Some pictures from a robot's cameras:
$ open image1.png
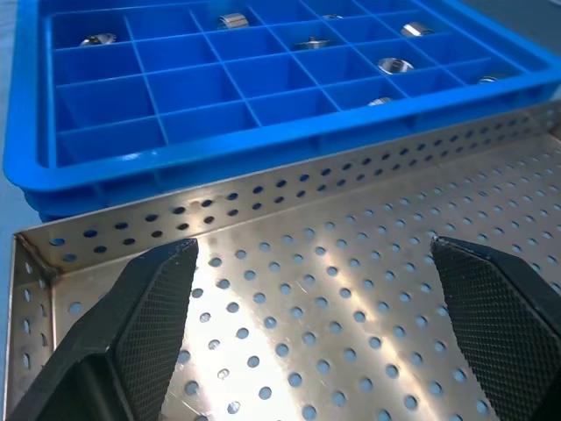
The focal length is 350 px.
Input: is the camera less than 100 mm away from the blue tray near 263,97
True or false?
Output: false
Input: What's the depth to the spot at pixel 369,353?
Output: 180 mm
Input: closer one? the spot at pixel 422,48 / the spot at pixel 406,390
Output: the spot at pixel 406,390
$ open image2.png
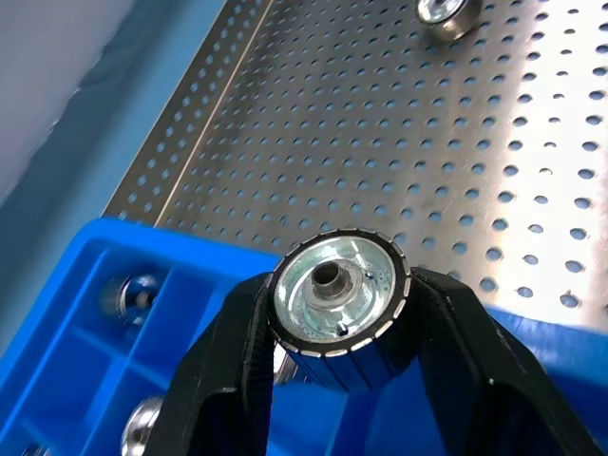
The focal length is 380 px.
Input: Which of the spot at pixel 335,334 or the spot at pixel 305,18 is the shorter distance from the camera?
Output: the spot at pixel 335,334
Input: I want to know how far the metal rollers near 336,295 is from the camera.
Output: 87 mm
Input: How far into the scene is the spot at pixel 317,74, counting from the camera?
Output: 342 mm
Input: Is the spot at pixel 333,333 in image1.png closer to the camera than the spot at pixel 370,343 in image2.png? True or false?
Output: false
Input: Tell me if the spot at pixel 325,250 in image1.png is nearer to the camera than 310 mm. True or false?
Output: true
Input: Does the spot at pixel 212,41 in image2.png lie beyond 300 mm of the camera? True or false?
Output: true
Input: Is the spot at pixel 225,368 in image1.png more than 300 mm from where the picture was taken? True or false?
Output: false
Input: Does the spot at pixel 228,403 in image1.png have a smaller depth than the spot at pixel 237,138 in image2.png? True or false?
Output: true
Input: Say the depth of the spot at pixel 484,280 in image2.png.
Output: 203 mm
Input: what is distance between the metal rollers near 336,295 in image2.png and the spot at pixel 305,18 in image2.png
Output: 379 mm
